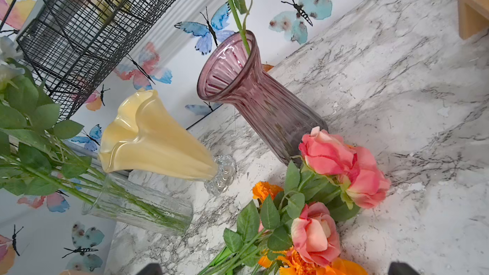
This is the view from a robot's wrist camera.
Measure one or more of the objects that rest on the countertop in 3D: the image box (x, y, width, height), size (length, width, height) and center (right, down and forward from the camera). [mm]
1. pink artificial rose: [291, 202, 49, 65]; [65, 42, 78]; [100, 121, 298] mm
2. pink artificial rose: [339, 147, 52, 62]; [68, 46, 56]; [167, 53, 297] mm

